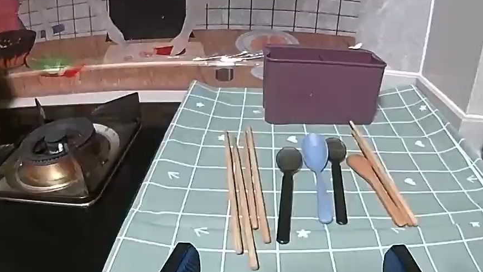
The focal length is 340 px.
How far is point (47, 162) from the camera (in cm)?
34.2
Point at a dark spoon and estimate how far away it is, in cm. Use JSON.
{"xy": [287, 157], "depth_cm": 44.3}
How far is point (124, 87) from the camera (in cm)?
61.7
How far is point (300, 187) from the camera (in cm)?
39.7
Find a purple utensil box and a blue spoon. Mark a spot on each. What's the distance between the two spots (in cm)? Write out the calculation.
Purple utensil box: pixel (311, 85), depth ~ 50.4 cm
Blue spoon: pixel (315, 150), depth ~ 43.8 cm
Gap across the image ~ 10.0 cm
Depth gap = 50.4 - 43.8 = 6.6 cm
Straight-line distance = sqrt(gap across the image**2 + depth gap**2) = sqrt(10.0**2 + 6.6**2) = 12.0 cm
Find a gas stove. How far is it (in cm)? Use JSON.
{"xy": [16, 203], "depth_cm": 31.2}
